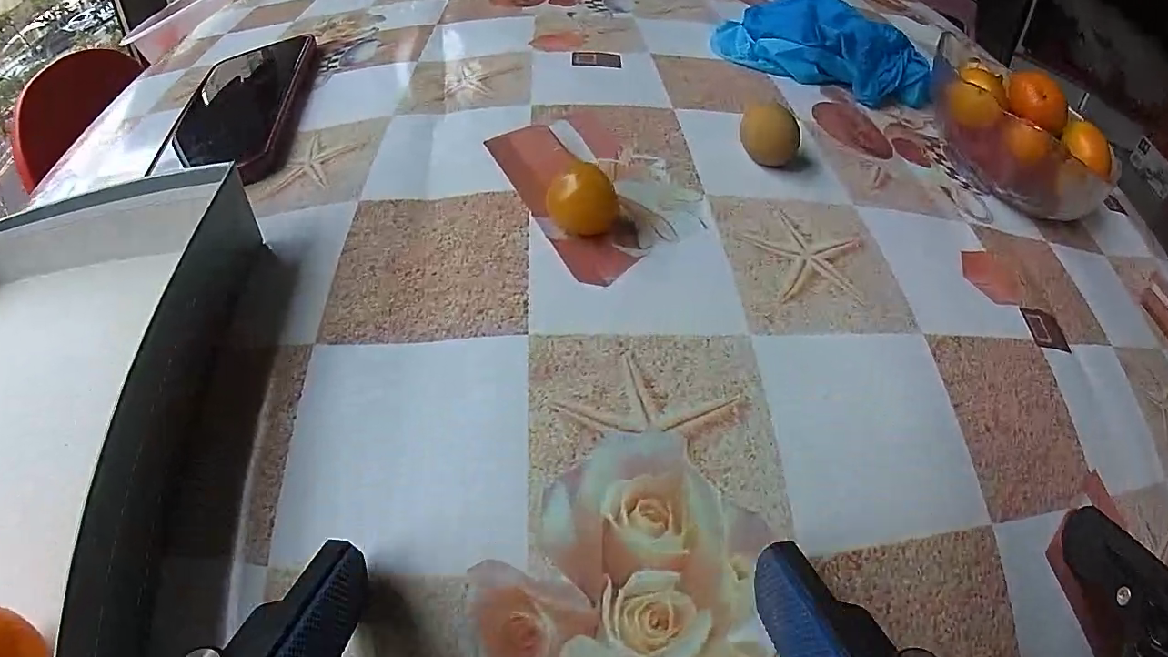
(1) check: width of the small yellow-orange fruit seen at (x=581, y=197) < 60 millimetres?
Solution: Yep
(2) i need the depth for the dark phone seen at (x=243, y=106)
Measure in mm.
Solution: Its depth is about 229 millimetres.
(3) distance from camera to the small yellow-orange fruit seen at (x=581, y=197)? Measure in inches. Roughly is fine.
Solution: Roughly 6 inches from the viewpoint.
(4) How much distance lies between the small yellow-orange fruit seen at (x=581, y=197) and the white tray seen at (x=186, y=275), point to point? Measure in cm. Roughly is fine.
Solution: Straight line: 12 centimetres.
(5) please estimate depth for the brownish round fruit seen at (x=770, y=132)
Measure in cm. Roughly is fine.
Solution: It's about 19 centimetres away.
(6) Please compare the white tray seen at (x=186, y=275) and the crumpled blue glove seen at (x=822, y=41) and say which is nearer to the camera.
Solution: The white tray, I think.
